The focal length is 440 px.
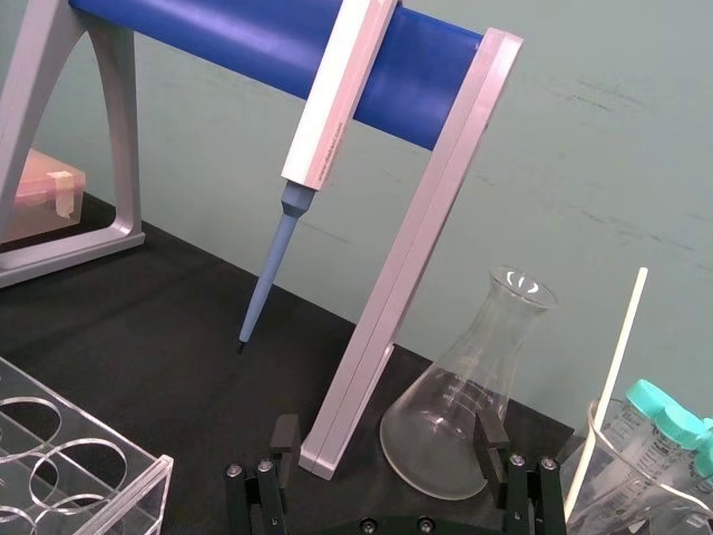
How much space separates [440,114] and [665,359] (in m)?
0.56

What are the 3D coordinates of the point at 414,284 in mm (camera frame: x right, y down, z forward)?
(32, 6, 257)

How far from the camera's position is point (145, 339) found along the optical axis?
335 mm

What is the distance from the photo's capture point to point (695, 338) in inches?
23.00

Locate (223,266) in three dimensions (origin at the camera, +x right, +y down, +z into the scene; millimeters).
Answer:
(-147, -8, 467)

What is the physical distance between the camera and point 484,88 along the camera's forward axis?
236 millimetres

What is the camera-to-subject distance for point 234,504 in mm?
145

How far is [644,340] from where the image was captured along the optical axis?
0.61 metres

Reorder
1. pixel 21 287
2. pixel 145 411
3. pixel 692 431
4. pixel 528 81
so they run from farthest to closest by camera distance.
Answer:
pixel 528 81 → pixel 21 287 → pixel 145 411 → pixel 692 431

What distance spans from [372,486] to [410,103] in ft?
0.78

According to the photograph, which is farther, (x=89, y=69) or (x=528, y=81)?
(x=89, y=69)

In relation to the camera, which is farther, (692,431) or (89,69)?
(89,69)

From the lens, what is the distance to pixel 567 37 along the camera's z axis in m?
0.53

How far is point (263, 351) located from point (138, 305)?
111 millimetres

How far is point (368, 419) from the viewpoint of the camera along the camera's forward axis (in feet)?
1.11

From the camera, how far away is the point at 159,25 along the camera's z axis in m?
0.27

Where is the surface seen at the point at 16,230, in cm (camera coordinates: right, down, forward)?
(-30.3, -3.9, 38.2)

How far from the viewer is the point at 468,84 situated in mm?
237

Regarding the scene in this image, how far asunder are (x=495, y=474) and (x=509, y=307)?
114 mm

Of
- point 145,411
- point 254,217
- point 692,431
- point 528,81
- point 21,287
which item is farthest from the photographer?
point 254,217

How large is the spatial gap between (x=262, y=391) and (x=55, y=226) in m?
0.28

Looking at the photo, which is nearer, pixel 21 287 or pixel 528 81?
pixel 21 287

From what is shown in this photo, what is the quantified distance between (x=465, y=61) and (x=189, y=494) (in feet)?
0.93
